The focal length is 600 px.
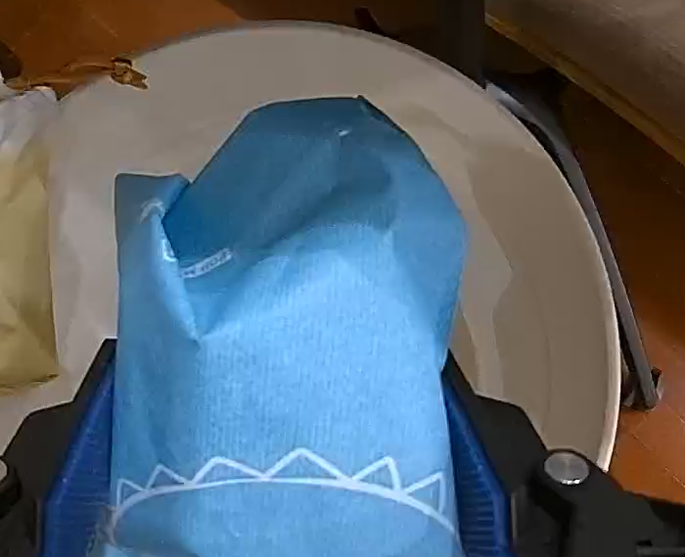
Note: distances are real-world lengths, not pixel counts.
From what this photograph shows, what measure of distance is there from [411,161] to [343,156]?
0.039 ft

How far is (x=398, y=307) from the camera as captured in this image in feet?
0.313

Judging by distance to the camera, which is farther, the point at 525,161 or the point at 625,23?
the point at 625,23

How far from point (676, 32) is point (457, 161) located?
1.627ft

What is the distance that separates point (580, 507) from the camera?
72 millimetres

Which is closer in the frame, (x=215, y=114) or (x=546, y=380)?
(x=546, y=380)

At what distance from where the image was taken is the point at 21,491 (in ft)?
0.234

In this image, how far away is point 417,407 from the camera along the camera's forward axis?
0.300ft

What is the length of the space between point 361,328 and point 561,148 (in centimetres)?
72.8

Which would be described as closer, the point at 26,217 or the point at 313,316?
the point at 313,316

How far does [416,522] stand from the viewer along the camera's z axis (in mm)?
85

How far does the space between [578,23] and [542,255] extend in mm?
527

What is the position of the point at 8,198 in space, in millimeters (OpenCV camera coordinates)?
(-102, -23, 164)

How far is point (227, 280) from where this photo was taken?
0.097 m

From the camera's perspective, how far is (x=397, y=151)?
105 mm

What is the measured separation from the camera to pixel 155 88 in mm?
246

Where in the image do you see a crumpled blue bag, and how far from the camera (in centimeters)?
[295, 384], 8.8 centimeters

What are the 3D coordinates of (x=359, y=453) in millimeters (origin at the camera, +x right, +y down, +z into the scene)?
(3, 26, 87)
